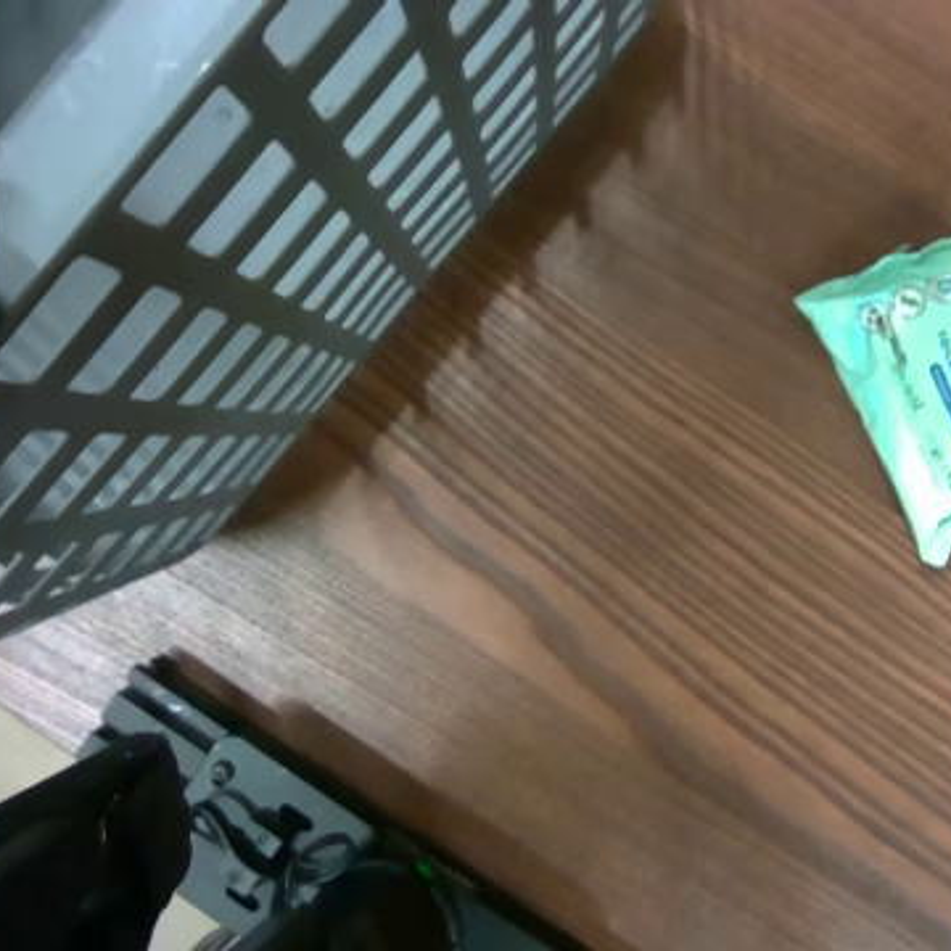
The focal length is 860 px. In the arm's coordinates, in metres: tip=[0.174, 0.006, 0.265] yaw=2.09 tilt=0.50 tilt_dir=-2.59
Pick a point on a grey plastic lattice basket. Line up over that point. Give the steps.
Grey plastic lattice basket: at (249, 157)
Going straight down, the gripper lands at: (608, 580)
Error right in the image: about -0.066 m
Error up in the image: about 0.094 m
Image right, in the arm's axes = (cos(yaw), sin(yaw)) = (cos(2.09), sin(2.09)) = (-0.496, 0.868)
Image up, in the arm's axes = (-sin(yaw), cos(yaw)) = (-0.868, -0.496)
Move = error right * image right + error up * image up = -0.066 * (-0.496, 0.868) + 0.094 * (-0.868, -0.496) = (-0.049, -0.104) m
Target = tip + move = (0.174, 0.006) + (-0.049, -0.104) = (0.125, -0.098) m
Length of the move = sqrt((-0.049)^2 + (-0.104)^2) = 0.115 m
Lined up already (within 0.02 m)? 0.115 >= 0.02, so no
